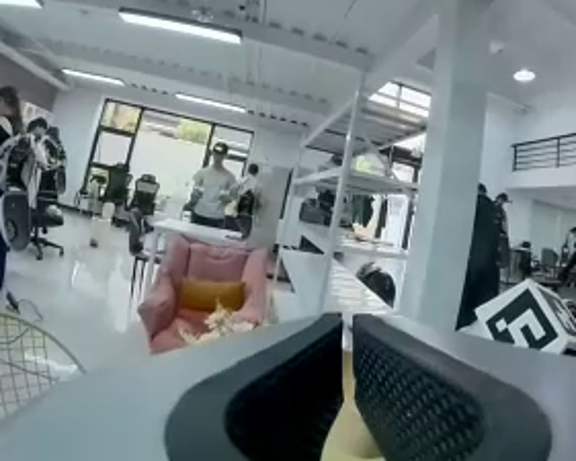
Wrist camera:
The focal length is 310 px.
A string stretched from the spot at pixel (337, 52) to the spot at pixel (113, 162) would measure 3.65 meters.
Between the spot at pixel (179, 169) and the spot at pixel (538, 332), the lens is nearest to the spot at pixel (538, 332).
Given the spot at pixel (308, 78) and the spot at pixel (337, 52), the farther one from the lens is the spot at pixel (308, 78).
From the camera, the spot at pixel (191, 68) is more distant than the spot at pixel (435, 267) by 2.87 meters.
The camera is separated from the spot at pixel (113, 162) by 4.46 meters.
